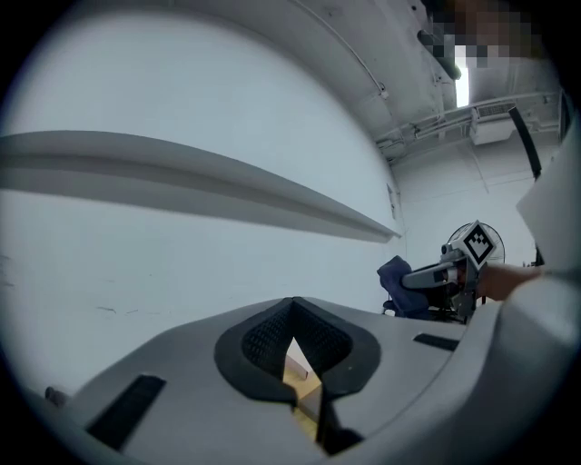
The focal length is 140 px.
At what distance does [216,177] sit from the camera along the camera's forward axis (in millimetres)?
451

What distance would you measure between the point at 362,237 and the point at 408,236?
64.44 inches

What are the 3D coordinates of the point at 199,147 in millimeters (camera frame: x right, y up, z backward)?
(-256, 234, -300)

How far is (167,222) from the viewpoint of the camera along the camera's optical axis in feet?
1.162

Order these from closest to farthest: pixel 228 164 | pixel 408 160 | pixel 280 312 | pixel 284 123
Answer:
pixel 280 312, pixel 228 164, pixel 284 123, pixel 408 160

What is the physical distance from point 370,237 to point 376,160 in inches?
43.39

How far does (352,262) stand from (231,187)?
3.310ft

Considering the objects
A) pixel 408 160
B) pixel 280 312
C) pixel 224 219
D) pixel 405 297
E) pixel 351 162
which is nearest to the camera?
pixel 280 312

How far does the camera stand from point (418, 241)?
1899 mm

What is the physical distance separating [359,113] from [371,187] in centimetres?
135.2

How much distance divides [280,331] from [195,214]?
1.579 ft

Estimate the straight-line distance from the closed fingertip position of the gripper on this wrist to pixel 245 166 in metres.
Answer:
0.428

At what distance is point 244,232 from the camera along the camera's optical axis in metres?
0.526

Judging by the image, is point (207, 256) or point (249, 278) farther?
point (249, 278)

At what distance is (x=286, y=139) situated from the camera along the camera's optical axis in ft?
1.692

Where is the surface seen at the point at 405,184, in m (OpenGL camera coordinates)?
(2.202, 0.928, -2.145)

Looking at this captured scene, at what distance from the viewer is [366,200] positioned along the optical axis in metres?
1.002

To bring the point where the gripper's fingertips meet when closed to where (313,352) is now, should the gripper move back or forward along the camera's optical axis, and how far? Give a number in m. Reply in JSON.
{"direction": "back", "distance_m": 0.030}

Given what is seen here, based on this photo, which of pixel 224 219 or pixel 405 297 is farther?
pixel 224 219

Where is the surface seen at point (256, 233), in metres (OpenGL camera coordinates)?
(-0.148, -0.006, -0.559)

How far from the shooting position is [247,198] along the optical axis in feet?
1.792

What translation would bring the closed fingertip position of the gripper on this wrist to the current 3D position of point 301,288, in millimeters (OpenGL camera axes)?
(42, -238, -571)

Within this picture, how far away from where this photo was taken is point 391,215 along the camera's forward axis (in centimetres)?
162.3

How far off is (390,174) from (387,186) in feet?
2.691

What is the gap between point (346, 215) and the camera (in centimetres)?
96.5

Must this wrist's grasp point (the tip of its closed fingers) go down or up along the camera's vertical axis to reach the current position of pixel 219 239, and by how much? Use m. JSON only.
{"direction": "up", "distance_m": 0.028}

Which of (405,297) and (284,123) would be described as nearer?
(405,297)
